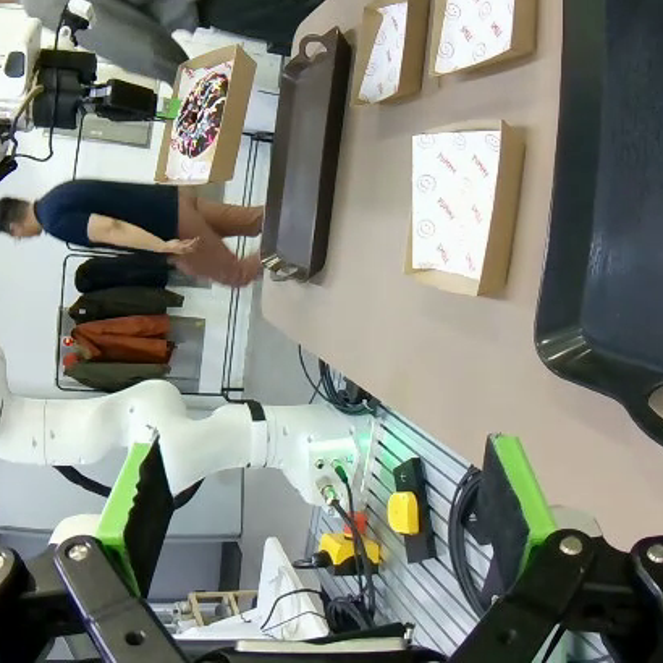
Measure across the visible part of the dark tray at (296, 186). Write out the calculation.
Physical size ≈ 40.8 cm
Opposite edges: (289, 277), (320, 37)
Size in pixels = √((320 − 289)² + (277 − 37)²) = 242 px
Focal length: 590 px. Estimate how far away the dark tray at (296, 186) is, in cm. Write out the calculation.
Distance = focal length × physical size ÷ size in pixels = 590 × 40.8 ÷ 242 = 99.5 cm
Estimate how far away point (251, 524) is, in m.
4.173
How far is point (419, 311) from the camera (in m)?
0.594
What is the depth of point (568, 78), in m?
0.367
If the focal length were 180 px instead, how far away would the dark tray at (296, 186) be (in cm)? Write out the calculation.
Distance = focal length × physical size ÷ size in pixels = 180 × 40.8 ÷ 242 = 30.3 cm
